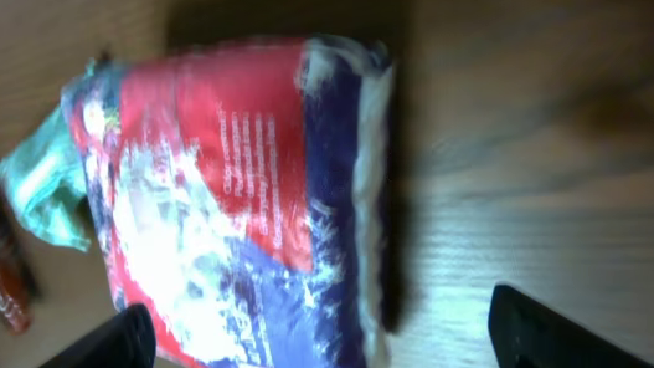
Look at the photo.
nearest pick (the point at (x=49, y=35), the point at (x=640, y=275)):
point at (x=640, y=275)
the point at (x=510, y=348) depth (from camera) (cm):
8
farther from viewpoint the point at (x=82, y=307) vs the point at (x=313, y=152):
point at (x=82, y=307)
